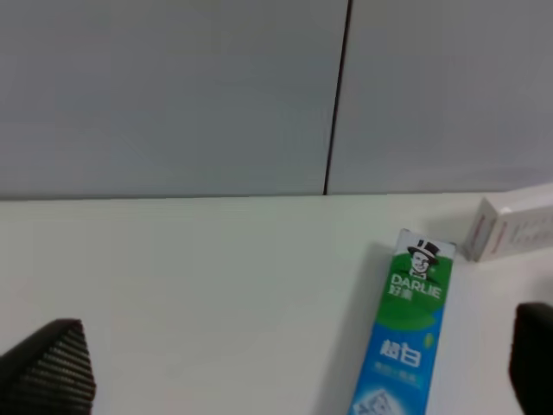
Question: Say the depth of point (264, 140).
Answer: I'd estimate 21.6 inches.

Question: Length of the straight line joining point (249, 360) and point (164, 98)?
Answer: About 10.1 inches apart.

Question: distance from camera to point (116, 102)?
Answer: That's 20.0 inches.

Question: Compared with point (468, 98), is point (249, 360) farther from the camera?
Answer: no

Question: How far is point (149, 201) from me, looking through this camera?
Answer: 22.8 inches from the camera.

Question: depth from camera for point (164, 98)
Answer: About 20.0 inches.

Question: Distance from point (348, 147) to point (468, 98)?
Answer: approx 5.1 inches

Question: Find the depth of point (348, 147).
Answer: Maybe 22.2 inches.

